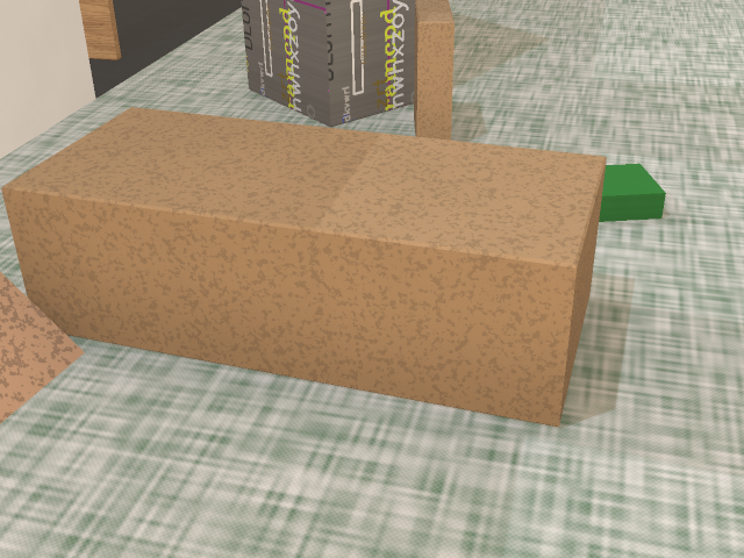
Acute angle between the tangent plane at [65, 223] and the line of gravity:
0°
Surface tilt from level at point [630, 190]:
2°
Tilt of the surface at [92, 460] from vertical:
90°
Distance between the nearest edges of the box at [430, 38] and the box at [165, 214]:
12.3 cm
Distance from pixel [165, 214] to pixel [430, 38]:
20.9 cm
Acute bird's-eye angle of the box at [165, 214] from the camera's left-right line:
18°
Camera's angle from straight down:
60°
